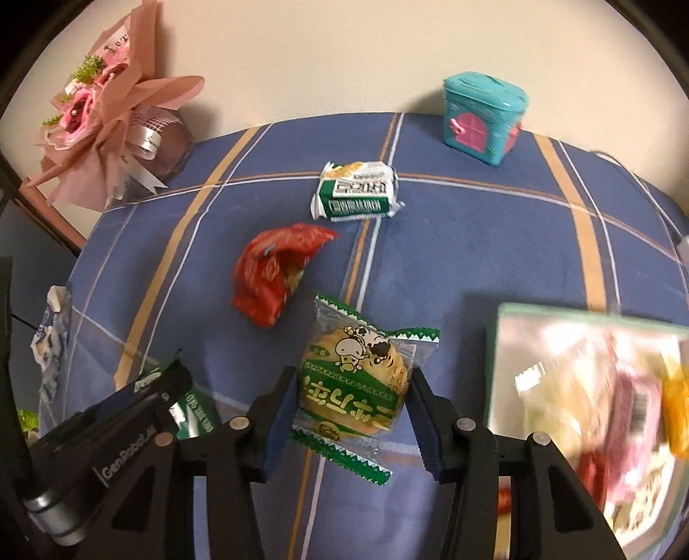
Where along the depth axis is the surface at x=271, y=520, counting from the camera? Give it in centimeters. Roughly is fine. 13 cm.
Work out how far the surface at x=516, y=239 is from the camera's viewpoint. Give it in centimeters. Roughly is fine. 18 cm.
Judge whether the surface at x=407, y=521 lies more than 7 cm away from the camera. Yes.
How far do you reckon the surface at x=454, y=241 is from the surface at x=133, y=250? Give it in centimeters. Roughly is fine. 40 cm.
